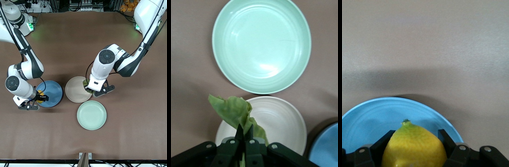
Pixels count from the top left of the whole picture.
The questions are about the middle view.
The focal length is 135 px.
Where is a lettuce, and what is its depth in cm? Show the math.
Location: (233, 109)
Edge pixels: (214, 96), (265, 131)
Size in the image = √((265 − 214)² + (131 − 96)²) = 62 px
Physical size ≈ 7.3 cm
Distance from the camera = focal length × physical size / size in the image = 135 × 7.3 / 62 = 15.9 cm
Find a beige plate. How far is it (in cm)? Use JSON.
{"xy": [281, 122], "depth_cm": 30.1}
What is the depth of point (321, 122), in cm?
33.2
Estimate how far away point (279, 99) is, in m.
0.28
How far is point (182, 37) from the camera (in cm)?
25.6
